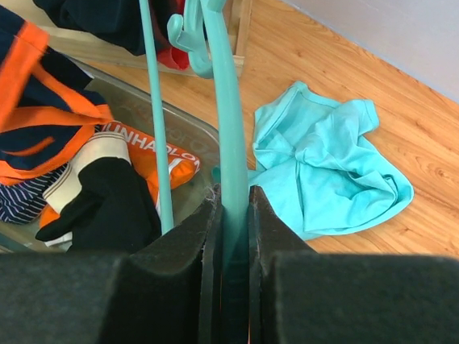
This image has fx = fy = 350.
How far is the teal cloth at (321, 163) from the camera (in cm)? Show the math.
Actual size ~ 23.1 cm
Edges: (287, 91), (353, 232)
Size in pixels = sqrt((353 - 287)**2 + (232 - 91)**2) = 156 px
Depth = focal length * actual size / size in pixels = 350 * 23.1 / 156 = 51.8 cm
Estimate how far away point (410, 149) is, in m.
0.585
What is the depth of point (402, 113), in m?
0.612
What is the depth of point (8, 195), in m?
0.427
